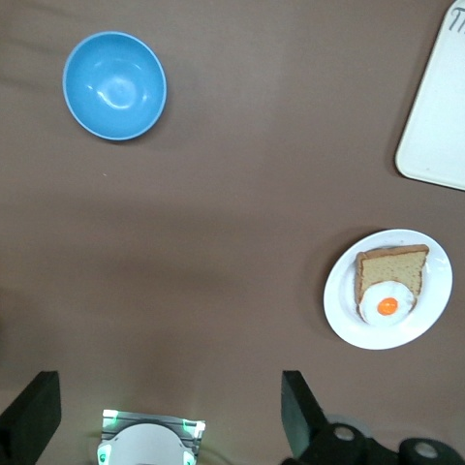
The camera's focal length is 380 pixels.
Prompt: Looking at the picture, what's the actual width of the round white plate at 344,319? Give it in mm.
Response: 224 mm.

